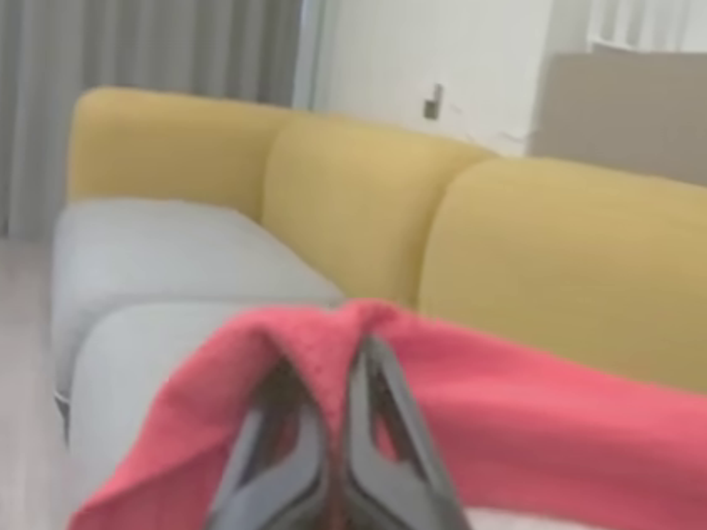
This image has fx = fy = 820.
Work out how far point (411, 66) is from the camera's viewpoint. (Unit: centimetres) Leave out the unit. 245.9
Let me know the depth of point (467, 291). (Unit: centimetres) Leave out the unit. 142.4
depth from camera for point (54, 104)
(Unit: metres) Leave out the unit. 3.313
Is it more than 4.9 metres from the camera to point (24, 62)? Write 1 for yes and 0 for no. 0
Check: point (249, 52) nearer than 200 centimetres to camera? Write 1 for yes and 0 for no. 0
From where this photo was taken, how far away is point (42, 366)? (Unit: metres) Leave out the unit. 1.982
